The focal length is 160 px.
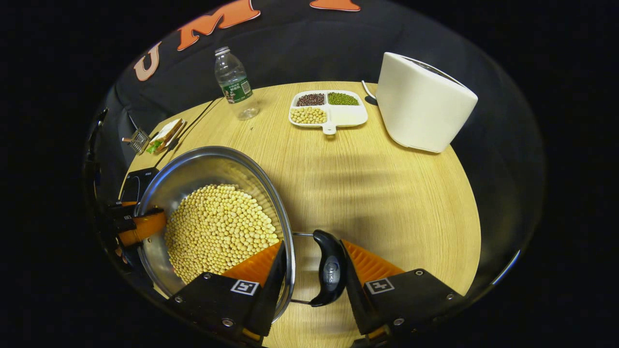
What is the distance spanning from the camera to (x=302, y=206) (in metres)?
0.20

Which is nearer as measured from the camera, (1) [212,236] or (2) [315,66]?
(1) [212,236]

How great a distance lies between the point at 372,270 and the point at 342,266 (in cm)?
2.3

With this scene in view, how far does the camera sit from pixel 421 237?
6.26 inches

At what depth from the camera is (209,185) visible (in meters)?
0.22

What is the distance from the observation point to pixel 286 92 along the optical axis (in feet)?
1.31

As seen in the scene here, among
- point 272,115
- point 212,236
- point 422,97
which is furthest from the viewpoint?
point 272,115

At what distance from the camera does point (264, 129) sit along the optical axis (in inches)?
11.98

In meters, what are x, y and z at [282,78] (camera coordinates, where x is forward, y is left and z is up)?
(0.460, 0.106, 0.425)

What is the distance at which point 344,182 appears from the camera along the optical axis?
0.22 meters

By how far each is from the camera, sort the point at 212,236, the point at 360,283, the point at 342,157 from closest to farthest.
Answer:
the point at 360,283 < the point at 212,236 < the point at 342,157

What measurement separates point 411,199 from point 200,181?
1.089ft

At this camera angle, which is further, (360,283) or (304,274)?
(304,274)

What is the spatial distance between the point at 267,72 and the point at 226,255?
0.63 m

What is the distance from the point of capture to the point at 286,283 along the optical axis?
9.0 cm

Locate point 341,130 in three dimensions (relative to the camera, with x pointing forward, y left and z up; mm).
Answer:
(277, -58, 103)

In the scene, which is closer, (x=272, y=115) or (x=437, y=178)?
(x=437, y=178)

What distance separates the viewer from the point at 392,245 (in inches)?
6.34

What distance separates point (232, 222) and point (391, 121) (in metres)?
0.31

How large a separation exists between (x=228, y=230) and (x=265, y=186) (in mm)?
104

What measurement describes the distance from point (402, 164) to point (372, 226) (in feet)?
0.42

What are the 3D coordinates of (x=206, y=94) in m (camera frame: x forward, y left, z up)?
(0.460, 0.449, 0.412)

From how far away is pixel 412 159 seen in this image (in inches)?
8.96
